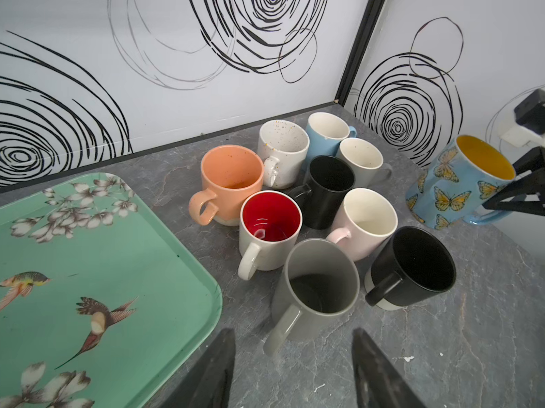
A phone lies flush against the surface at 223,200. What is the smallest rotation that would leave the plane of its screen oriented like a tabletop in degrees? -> Approximately 89°.
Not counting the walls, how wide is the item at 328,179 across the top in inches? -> Approximately 2.9 inches.
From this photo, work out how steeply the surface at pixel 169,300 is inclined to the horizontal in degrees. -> Approximately 1°.
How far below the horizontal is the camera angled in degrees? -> Approximately 49°.
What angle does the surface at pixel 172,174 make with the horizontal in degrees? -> Approximately 0°.
